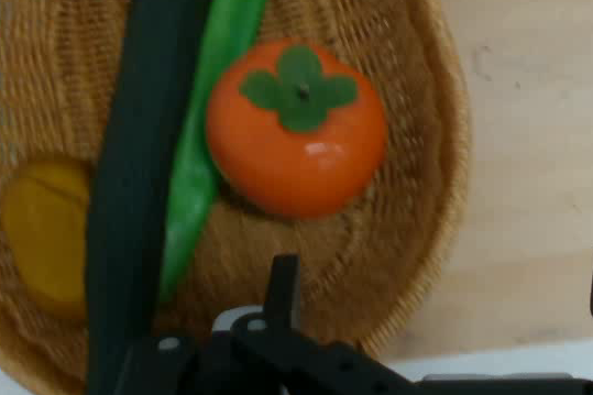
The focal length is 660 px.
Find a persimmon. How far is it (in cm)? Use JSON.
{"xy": [297, 123], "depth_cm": 29.8}
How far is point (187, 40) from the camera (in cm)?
33.8
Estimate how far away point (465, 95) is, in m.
0.303
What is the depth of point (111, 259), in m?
0.312
